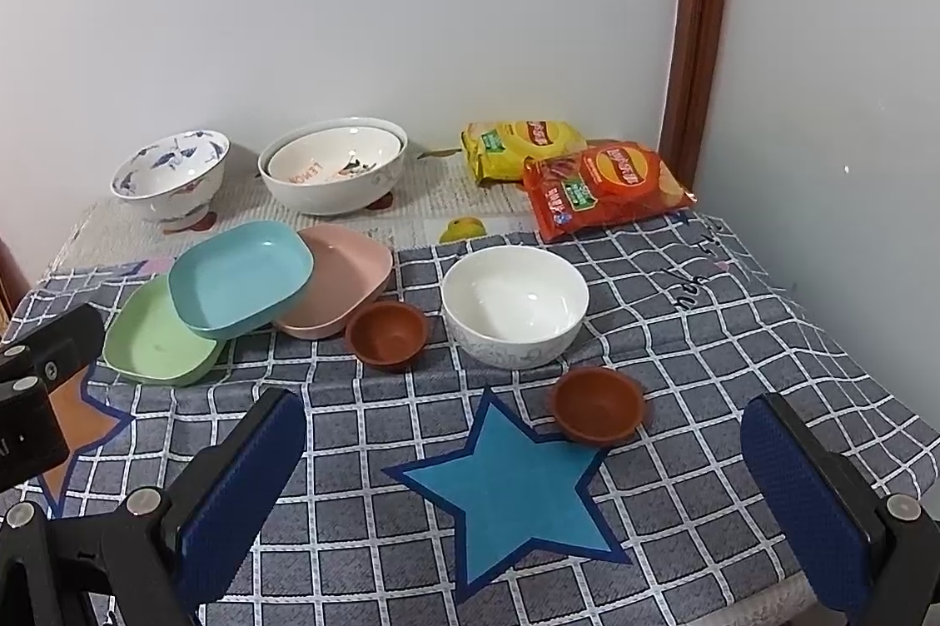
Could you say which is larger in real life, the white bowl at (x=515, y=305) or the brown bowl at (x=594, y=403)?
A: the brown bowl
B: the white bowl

B

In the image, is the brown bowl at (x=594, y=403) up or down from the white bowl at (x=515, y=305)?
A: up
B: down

B

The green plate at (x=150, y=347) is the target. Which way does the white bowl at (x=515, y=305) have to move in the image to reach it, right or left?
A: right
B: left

B

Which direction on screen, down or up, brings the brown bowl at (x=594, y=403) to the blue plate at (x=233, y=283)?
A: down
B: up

B

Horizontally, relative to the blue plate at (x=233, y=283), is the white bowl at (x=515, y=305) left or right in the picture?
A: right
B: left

A

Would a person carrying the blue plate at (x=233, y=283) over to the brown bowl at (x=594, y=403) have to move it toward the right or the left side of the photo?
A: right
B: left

A

